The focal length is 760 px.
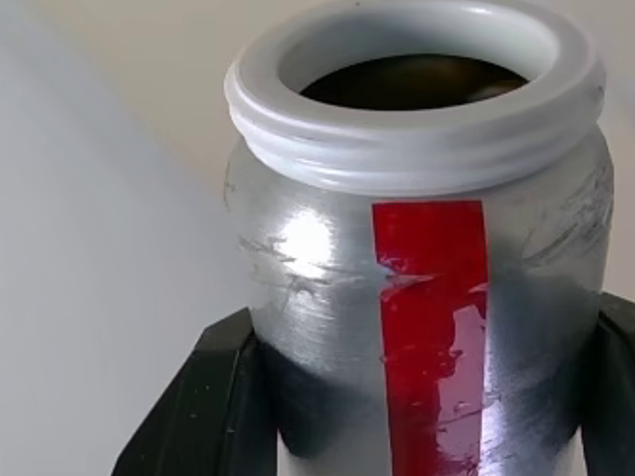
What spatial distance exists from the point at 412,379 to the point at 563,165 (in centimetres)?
2.9

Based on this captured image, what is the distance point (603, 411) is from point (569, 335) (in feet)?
0.050

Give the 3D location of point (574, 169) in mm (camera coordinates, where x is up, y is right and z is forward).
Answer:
(7, 28, 81)

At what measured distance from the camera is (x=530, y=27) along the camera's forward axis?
0.310 feet

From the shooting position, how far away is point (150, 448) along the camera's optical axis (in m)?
0.086

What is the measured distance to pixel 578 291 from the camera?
0.285 feet

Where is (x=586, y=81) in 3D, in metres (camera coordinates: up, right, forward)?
(0.017, 0.029, 0.080)

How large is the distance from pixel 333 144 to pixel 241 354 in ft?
0.118

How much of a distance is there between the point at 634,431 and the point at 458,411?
2.1 centimetres

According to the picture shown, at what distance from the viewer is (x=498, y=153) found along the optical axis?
0.075m

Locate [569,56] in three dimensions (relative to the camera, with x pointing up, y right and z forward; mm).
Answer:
(20, 28, 84)

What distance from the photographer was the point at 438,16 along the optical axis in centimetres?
10.1

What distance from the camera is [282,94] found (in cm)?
8.4

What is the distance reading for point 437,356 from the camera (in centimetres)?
8.5

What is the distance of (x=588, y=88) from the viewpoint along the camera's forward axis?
3.13 inches

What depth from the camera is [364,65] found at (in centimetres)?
10.4

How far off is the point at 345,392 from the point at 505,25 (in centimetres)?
5.1
